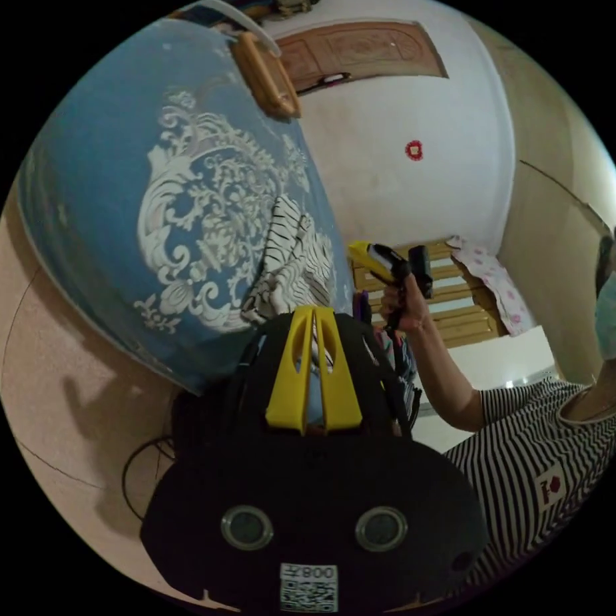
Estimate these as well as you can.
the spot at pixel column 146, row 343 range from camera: 0.24 metres
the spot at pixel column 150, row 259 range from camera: 0.16 metres
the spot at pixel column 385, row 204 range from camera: 2.71 metres
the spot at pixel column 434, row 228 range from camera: 2.88 metres
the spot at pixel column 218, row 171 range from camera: 0.27 metres
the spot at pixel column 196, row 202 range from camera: 0.22 metres
